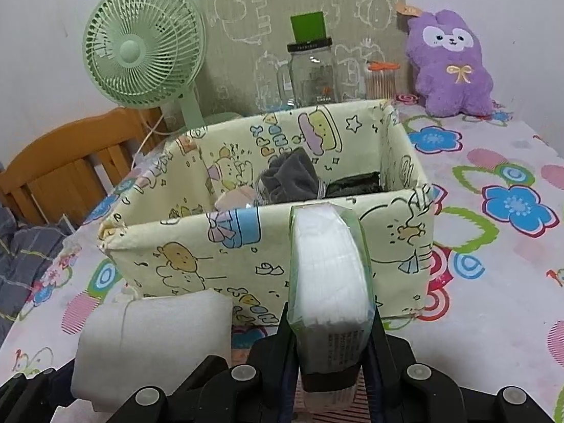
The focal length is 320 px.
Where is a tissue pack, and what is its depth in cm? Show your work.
Location: (328, 279)
Edge pixels: (287, 307), (374, 310)
Span in the image = sqrt((374 - 287)**2 + (310 - 307)**2) = 87 px
True span ~ 2.4 cm
Depth = focal length * true span / span in the image = 320 * 2.4 / 87 = 8.8 cm
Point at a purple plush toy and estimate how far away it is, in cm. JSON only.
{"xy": [452, 64], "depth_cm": 42.7}
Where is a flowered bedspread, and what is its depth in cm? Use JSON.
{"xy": [562, 241], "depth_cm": 22.4}
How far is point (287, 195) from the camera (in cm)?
23.9
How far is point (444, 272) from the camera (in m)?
0.23
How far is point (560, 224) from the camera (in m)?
0.24
